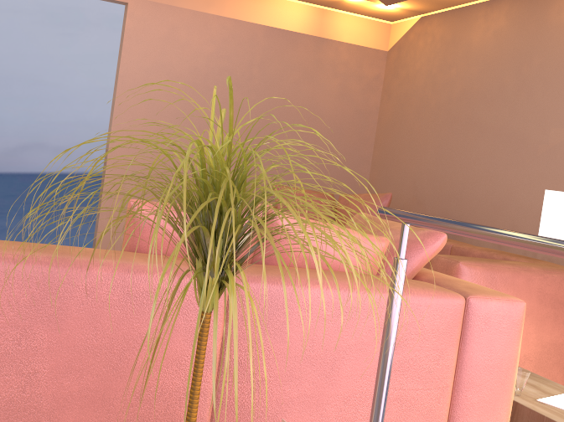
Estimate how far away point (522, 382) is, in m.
2.643
